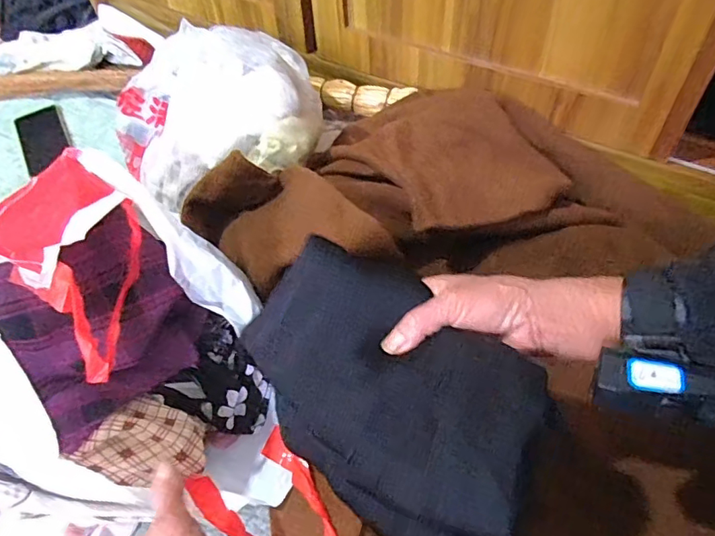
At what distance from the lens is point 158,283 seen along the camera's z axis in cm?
41.6

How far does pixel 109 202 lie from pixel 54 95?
653mm

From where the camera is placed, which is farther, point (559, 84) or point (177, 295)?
point (559, 84)

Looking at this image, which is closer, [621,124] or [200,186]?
[200,186]

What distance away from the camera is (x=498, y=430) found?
296 millimetres

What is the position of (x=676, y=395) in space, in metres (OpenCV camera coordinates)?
(0.176, 0.071, 0.276)

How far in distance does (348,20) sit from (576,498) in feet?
2.320

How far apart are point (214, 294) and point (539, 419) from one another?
0.898ft

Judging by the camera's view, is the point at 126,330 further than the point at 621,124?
No

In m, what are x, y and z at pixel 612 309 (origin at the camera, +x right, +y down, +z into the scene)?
(0.158, 0.026, 0.314)

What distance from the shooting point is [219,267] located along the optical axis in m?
0.421

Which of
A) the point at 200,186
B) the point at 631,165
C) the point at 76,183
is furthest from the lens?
the point at 631,165

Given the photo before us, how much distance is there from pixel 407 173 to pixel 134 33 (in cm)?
79.3

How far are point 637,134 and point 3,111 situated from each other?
996mm

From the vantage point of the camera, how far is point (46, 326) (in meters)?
0.389

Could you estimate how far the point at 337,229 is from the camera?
51.3 centimetres

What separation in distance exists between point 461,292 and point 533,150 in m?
0.401

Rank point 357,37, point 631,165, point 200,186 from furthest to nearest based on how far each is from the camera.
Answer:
1. point 357,37
2. point 631,165
3. point 200,186

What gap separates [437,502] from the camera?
28.0 cm

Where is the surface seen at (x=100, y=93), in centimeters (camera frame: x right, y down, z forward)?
(-43.3, -29.1, 88.0)

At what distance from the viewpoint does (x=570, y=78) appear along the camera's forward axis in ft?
2.406

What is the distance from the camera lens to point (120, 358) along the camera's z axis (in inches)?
15.90

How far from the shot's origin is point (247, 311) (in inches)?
17.41
